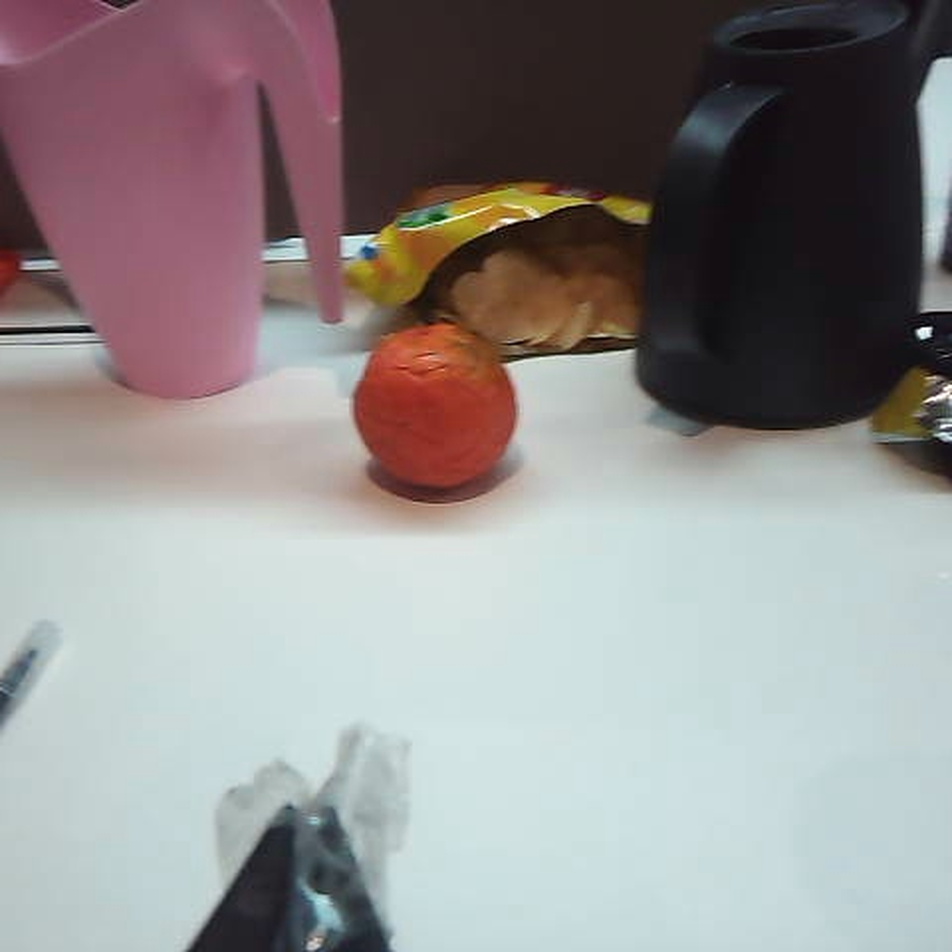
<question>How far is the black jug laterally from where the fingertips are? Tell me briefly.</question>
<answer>Probably 6.5 inches right.</answer>
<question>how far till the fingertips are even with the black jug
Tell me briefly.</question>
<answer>About 12.8 inches.</answer>
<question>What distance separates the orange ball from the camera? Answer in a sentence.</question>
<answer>That's 14.7 inches.</answer>
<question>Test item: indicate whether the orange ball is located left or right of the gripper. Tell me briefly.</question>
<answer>From what I can see, right.</answer>
